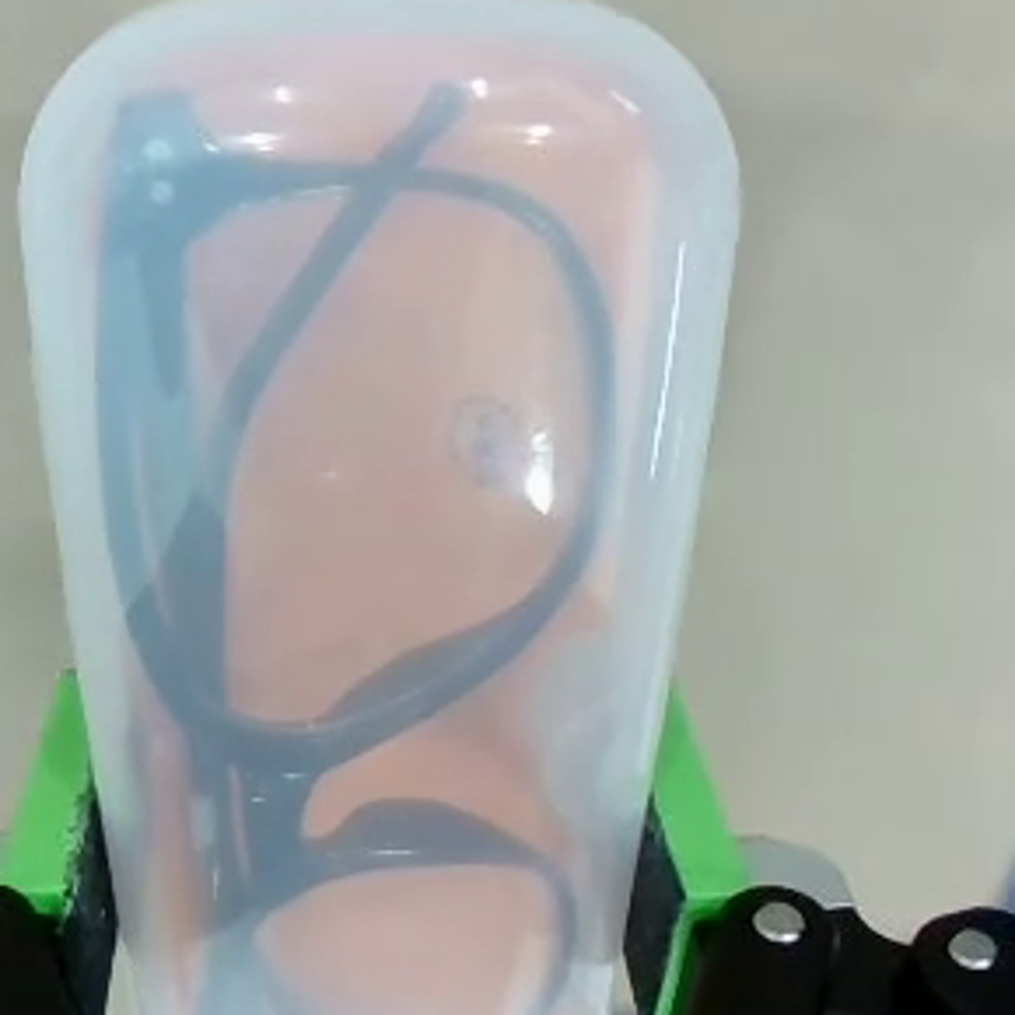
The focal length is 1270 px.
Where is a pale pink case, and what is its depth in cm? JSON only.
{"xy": [358, 442], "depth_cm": 10.5}
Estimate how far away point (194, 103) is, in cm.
9.6
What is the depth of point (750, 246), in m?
0.205
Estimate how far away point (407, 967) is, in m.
0.126
